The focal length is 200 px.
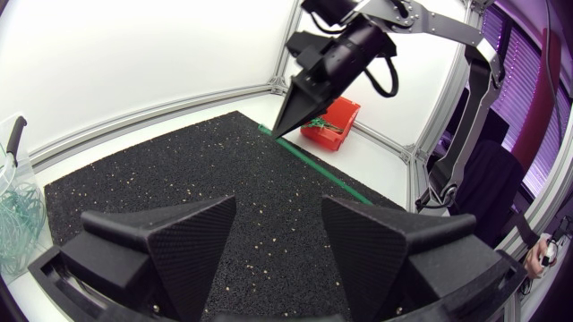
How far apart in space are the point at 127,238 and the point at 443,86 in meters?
0.885

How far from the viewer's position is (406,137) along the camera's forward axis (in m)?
0.727

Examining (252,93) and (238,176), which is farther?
(252,93)

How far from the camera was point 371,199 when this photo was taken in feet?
1.432

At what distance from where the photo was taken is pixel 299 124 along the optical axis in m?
0.255

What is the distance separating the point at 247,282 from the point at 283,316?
0.222 feet

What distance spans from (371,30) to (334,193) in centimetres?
33.3

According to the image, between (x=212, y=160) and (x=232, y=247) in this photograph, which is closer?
(x=232, y=247)

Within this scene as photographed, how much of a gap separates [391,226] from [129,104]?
0.593 meters

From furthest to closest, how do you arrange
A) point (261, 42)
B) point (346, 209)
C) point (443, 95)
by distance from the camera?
point (261, 42), point (443, 95), point (346, 209)

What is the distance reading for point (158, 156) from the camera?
37.4 centimetres

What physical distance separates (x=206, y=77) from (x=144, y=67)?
23.4 centimetres

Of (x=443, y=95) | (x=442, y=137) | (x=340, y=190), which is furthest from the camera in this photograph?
(x=442, y=137)

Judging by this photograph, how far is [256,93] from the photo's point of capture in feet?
2.772

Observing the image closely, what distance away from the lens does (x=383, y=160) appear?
0.666m

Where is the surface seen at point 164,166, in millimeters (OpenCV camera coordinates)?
(-225, 42, 356)

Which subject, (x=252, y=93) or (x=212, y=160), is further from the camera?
(x=252, y=93)

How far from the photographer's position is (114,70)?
0.346m

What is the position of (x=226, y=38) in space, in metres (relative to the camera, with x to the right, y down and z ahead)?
(-0.173, -0.363, 0.606)

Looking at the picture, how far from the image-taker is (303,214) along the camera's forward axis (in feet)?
1.171

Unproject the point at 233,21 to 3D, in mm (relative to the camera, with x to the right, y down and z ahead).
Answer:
(-152, -421, 585)

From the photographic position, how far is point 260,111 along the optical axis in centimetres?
72.9

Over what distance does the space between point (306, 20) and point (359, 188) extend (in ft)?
2.448
